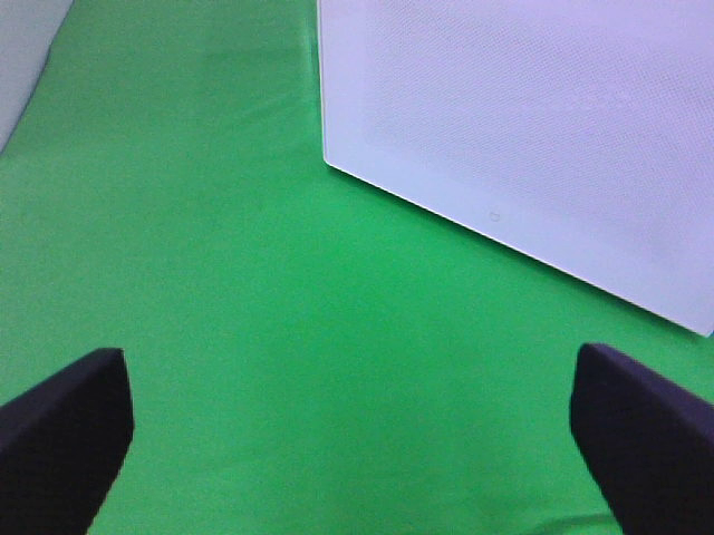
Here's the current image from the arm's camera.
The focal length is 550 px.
Q1. How far off is the door at pixel x=536, y=134 from whoever took this picture, in mm?
A1. 333 millimetres.

Q2. Estimate depth: the spot at x=541, y=455. Measure in mm.
A2. 351 millimetres.

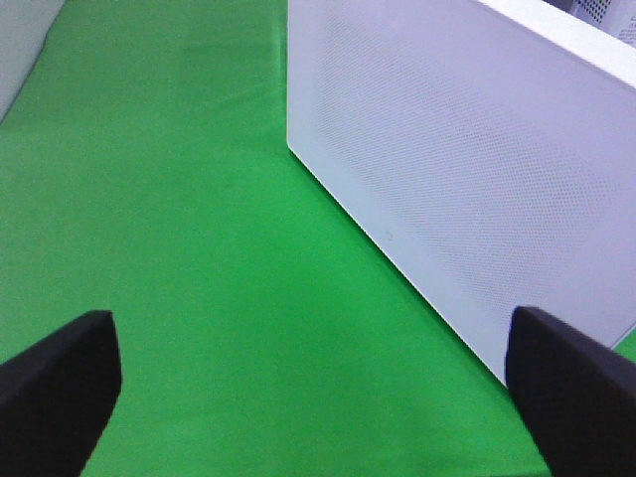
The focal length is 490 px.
Q3. How far off is the spot at x=541, y=405 from whoever took this picture, in mm?
A3. 107 millimetres.

Q4. Estimate depth: the spot at x=344, y=447. Measure in mm.
A4. 344 millimetres.

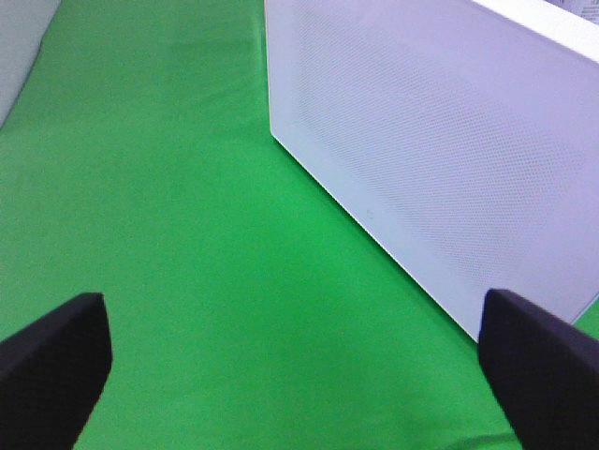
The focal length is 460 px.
Q5. How far off is the white door at pixel x=449, y=150 from whoever took this picture, in mm?
A5. 293 millimetres.

Q6. Estimate depth: the spot at x=308, y=252. Measure in mm.
A6. 430 millimetres.

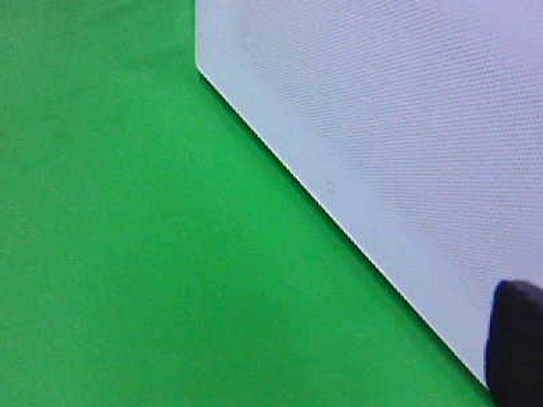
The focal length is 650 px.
Q7. How far off is the door at pixel x=408, y=112 from whoever took this picture, in mm?
A7. 333 millimetres.

Q8. Estimate depth: the spot at x=157, y=19. Measure in mm.
A8. 581 millimetres.

